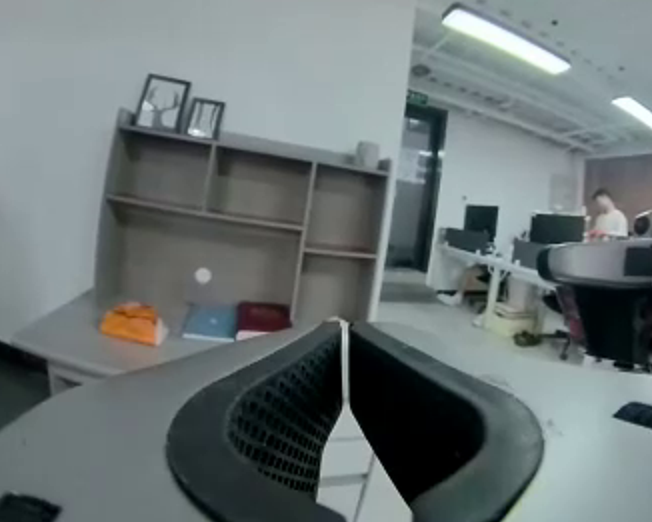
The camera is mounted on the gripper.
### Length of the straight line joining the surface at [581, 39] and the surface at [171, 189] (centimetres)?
321.7

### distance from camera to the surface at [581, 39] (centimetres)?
161.3

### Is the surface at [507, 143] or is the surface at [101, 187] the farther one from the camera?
surface at [507, 143]

